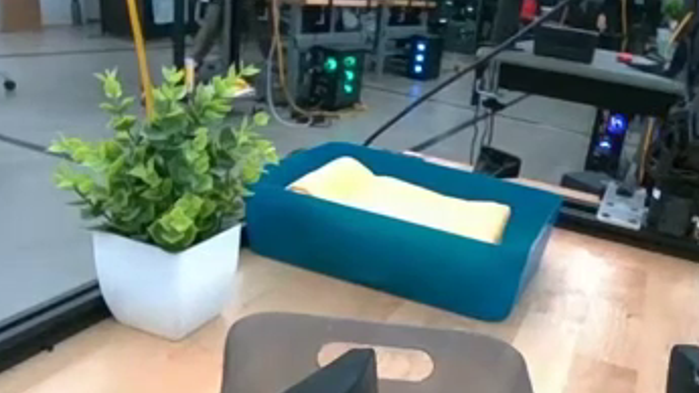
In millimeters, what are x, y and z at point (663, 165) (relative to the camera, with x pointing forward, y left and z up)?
(683, -345, 36)

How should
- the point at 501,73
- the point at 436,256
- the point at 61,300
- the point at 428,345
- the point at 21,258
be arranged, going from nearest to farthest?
the point at 428,345
the point at 61,300
the point at 436,256
the point at 501,73
the point at 21,258

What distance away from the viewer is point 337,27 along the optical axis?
4.844 m

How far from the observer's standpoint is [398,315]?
509 mm

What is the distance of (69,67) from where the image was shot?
17.799 feet

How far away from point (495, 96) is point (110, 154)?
931 millimetres

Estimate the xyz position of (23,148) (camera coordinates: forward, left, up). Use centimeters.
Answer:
(361.8, 160.5, 22.4)

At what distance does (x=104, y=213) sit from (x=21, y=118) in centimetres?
410.2

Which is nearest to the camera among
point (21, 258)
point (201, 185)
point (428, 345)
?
point (428, 345)

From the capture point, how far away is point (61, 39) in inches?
241.42

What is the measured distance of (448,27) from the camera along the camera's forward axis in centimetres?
493.4

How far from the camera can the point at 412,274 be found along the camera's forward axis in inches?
20.59

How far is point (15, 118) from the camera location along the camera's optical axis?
411.6 cm

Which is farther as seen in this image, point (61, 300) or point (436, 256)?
point (436, 256)

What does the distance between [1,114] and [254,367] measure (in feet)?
14.247

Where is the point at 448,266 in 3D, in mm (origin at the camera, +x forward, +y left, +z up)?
(504, -78, -54)

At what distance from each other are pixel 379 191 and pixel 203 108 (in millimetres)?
228

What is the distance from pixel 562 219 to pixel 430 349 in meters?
0.476

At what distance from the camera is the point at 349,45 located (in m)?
4.774

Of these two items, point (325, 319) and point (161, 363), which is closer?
point (325, 319)

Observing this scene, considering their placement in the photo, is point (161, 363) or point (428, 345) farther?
point (161, 363)

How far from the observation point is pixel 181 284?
426 millimetres

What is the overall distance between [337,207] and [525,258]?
6.11 inches
